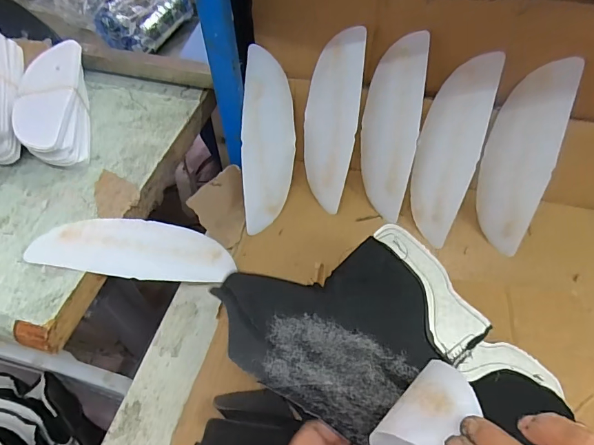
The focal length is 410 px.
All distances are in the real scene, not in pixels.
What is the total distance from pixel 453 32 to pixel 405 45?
4.8 cm

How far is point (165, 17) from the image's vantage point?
66.3 centimetres

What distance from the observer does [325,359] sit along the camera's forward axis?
33.3 cm

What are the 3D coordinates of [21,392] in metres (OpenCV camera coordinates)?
(-0.376, 0.233, 0.558)

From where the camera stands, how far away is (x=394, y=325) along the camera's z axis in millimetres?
363

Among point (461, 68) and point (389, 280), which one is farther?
point (461, 68)

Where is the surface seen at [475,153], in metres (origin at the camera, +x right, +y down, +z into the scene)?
(0.197, -0.076, 0.453)

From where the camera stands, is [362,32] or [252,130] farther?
[252,130]

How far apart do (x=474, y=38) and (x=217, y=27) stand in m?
0.258

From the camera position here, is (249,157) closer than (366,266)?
No

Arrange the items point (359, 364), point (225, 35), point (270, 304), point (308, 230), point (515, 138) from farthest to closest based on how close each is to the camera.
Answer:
point (308, 230), point (515, 138), point (225, 35), point (270, 304), point (359, 364)

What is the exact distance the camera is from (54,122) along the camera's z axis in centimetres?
51.7

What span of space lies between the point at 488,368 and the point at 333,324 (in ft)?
0.493

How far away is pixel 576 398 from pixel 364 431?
0.247m

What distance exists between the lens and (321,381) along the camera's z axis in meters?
0.321

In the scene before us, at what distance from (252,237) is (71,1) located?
20.32 inches

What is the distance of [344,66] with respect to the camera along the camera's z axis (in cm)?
45.7

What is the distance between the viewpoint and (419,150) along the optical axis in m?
0.496

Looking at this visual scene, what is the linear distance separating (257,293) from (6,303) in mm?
268

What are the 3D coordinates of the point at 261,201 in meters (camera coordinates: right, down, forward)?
(-0.045, -0.027, 0.518)

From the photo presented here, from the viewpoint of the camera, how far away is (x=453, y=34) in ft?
1.371

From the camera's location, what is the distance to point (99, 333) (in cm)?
109.5

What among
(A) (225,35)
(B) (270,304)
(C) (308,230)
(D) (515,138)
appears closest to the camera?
(B) (270,304)
